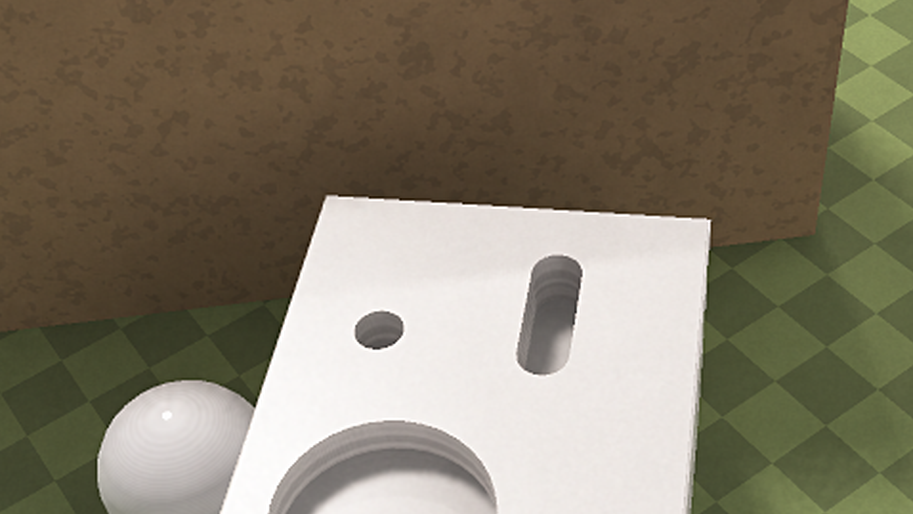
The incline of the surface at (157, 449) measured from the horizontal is 23°.
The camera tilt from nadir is 44°.
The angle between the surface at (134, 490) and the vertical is 39°.
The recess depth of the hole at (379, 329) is 0.8 cm.
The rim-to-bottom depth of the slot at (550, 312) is 1.1 cm.
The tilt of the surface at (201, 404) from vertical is 66°.
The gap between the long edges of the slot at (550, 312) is 0.9 cm.
